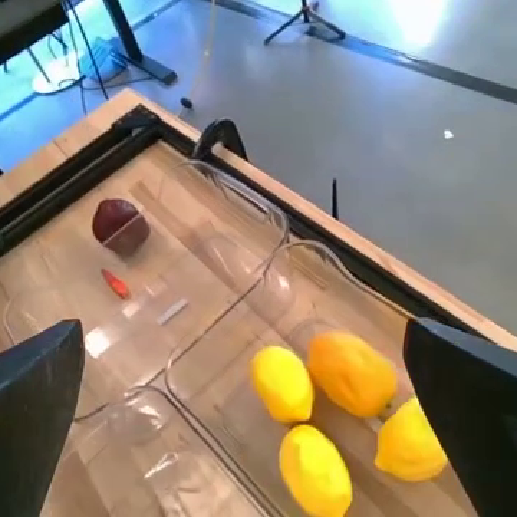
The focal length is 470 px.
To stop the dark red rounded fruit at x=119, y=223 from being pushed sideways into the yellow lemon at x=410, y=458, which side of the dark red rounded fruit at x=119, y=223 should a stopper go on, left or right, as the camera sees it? right
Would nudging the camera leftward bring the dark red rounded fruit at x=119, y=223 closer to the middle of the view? yes
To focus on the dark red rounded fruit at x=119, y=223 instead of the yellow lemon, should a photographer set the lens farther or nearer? farther
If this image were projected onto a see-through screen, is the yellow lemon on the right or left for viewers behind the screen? left
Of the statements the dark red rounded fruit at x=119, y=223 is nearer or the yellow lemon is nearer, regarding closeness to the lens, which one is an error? the dark red rounded fruit is nearer
